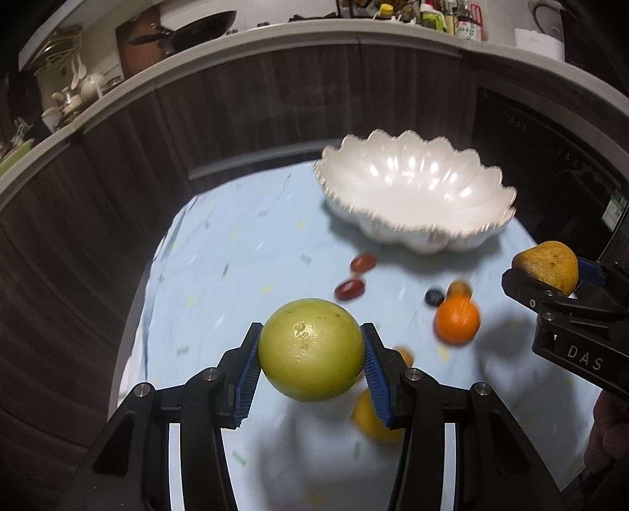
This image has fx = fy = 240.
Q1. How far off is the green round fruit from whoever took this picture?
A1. About 3 in

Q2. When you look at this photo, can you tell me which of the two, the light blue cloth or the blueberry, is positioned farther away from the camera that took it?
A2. The light blue cloth

